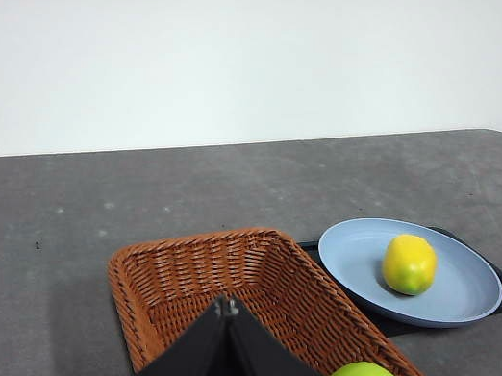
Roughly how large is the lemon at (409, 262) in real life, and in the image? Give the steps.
Real span ≈ 6.8 cm
Edge pixels: (402, 292), (416, 236)
Span in the image = √((416 − 402)² + (292 − 236)²) = 58 px
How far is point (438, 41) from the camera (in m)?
0.90
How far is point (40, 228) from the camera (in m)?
0.55
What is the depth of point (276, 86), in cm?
83.2
